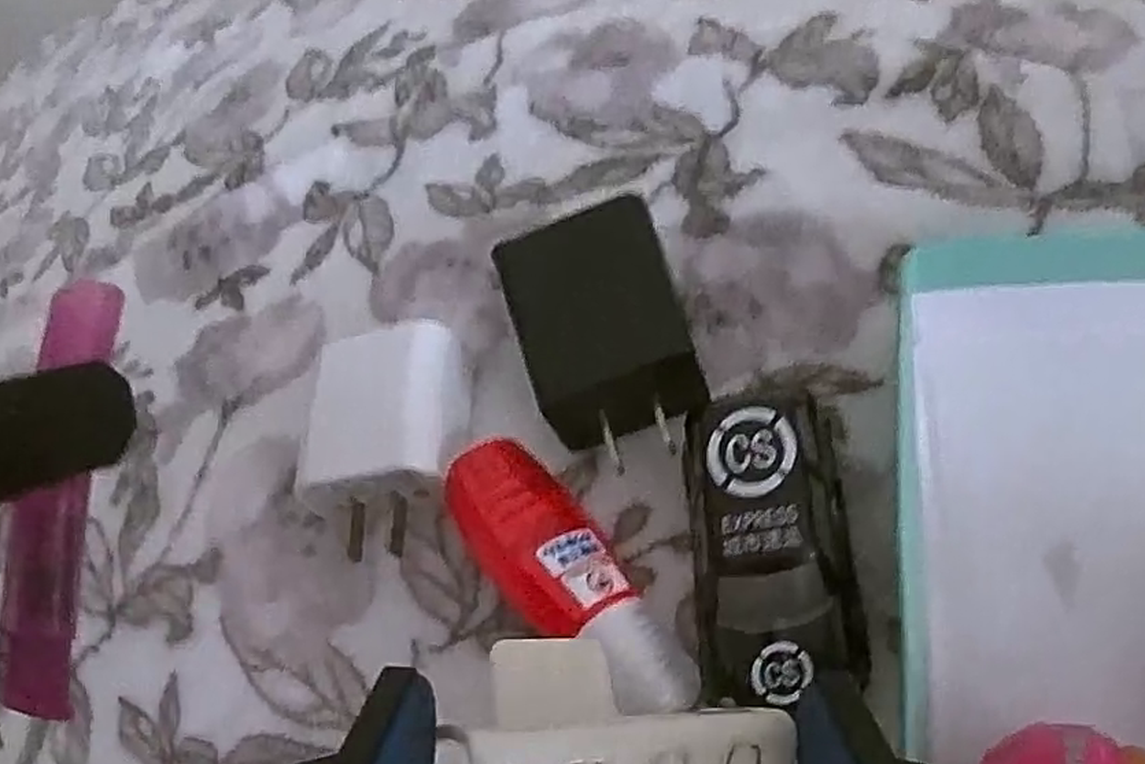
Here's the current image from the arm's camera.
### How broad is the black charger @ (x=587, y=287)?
Around 3.7 cm.

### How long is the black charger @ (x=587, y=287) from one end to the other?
Around 5.5 cm.

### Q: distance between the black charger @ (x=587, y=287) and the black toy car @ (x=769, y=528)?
Around 7.5 cm.

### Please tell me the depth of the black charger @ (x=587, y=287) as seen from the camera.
Around 19.4 cm.

